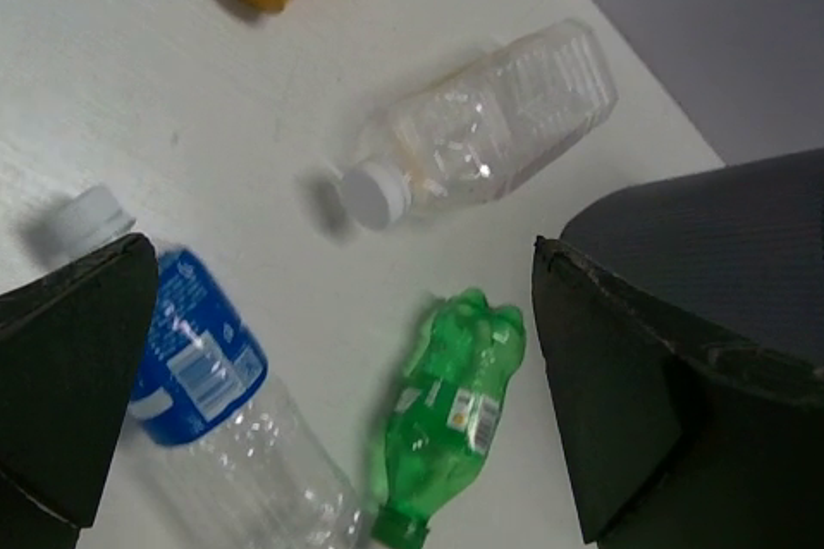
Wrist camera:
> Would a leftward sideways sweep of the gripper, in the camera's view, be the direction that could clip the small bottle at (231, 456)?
Yes
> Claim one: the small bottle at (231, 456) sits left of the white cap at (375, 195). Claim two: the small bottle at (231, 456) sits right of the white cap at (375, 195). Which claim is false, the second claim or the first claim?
The second claim
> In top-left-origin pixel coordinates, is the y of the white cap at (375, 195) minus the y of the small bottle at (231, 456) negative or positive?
Negative
